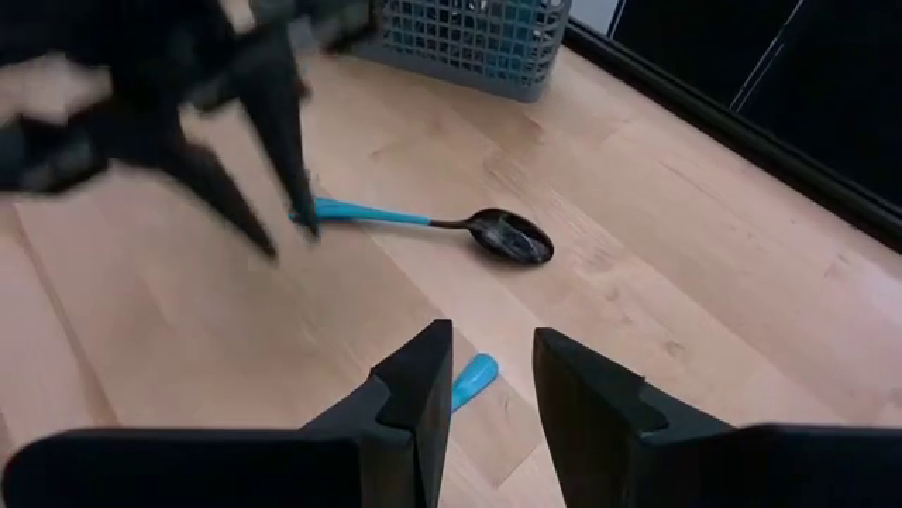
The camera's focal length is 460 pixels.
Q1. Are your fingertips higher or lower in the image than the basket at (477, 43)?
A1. lower

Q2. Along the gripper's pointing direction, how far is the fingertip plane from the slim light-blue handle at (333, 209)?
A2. 23.2cm

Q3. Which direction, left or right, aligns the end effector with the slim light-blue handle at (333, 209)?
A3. left

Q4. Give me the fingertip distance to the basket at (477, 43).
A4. 35.3cm

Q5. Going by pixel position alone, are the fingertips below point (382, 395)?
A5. no

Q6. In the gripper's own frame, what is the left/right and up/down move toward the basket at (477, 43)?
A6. 0.9cm to the right, 9.1cm up

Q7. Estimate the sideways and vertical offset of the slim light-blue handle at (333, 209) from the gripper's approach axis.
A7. 10.0cm to the left, 3.0cm down

